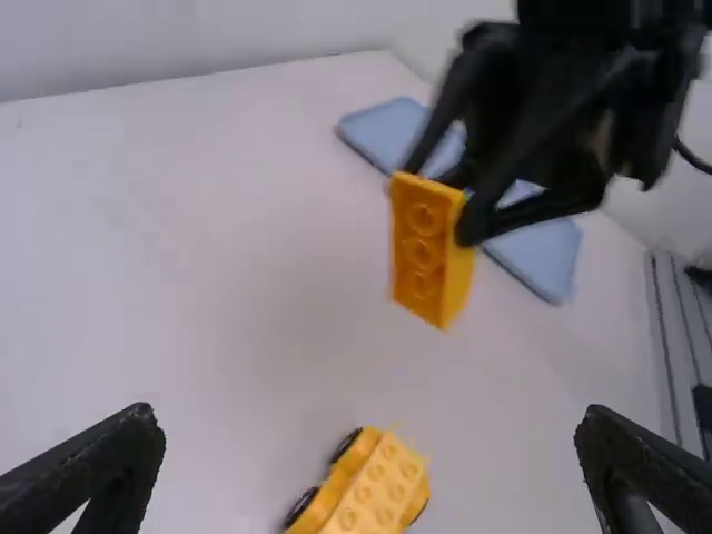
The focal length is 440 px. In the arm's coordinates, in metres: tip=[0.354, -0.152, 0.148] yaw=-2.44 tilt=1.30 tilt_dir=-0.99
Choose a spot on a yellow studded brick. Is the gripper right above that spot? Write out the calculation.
Yellow studded brick: at (425, 250)
Going straight down, the gripper lands: below the picture
Gap right in the picture ≈ 0.032 m
Gap up in the picture ≈ 0.089 m
Picture right, in the arm's axes = (cos(yaw), sin(yaw)) = (cos(-2.44), sin(-2.44)) = (-0.764, -0.645)
Picture up, in the arm's axes = (-sin(yaw), cos(yaw)) = (0.645, -0.764)
Move = gap right × picture right + gap up × picture up = 0.032 × (-0.764, -0.645) + 0.089 × (0.645, -0.764) = (0.033, -0.089) m
Goal = tip + move = (0.354, -0.152) + (0.033, -0.089) = (0.387, -0.241) m
Distance to move = √(0.033² + (-0.089)²) = 0.095 m
Lined up (within 0.02 m)? 0.095 ≥ 0.02, so no
